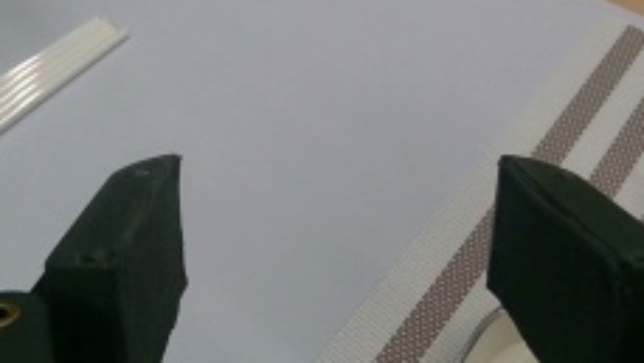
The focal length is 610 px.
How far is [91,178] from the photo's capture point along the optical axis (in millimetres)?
237

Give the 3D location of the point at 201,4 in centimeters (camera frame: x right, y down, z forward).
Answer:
(-6.0, -8.8, 29.6)

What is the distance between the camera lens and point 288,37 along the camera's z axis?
28.4 centimetres

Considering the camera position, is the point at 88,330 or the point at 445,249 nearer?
the point at 88,330

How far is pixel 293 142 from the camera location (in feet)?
0.82

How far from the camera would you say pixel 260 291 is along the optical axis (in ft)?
0.69

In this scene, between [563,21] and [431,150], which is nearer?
[431,150]

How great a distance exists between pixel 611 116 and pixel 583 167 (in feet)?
0.10

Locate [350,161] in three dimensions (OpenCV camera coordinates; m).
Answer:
(0.011, -0.008, 0.244)

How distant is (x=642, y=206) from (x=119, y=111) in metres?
0.21

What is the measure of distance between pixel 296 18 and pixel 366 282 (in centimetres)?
14.0

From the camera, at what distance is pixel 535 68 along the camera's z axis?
27.3 centimetres

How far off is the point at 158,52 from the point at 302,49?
66 millimetres

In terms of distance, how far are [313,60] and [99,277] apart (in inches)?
8.65

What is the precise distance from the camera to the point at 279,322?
206 millimetres

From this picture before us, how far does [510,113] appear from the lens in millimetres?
258

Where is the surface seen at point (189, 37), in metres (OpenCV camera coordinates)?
(-0.062, -0.068, 0.283)

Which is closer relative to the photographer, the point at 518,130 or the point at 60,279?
the point at 60,279

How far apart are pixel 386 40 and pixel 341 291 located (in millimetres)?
127

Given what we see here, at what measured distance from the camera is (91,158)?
0.795 ft

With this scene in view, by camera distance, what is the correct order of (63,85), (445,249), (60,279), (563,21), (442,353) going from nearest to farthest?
(60,279) → (442,353) → (445,249) → (63,85) → (563,21)

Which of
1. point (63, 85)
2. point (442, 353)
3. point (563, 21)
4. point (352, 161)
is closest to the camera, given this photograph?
point (442, 353)

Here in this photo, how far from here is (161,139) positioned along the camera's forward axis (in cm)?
24.8
